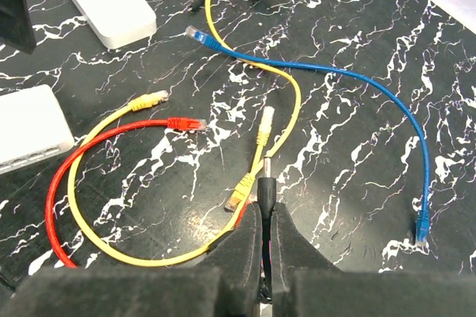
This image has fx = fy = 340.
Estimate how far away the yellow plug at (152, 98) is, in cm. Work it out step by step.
Real span ≈ 4.5 cm
Endpoints: (129, 105), (168, 95)
Span in the image = √((168 - 129)² + (105 - 95)²) = 40 px
Distance from the camera = focal length × real span / span in the image = 340 × 4.5 / 40 = 38.2 cm
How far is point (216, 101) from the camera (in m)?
0.412
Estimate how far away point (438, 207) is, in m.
0.435
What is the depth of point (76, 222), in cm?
32.6
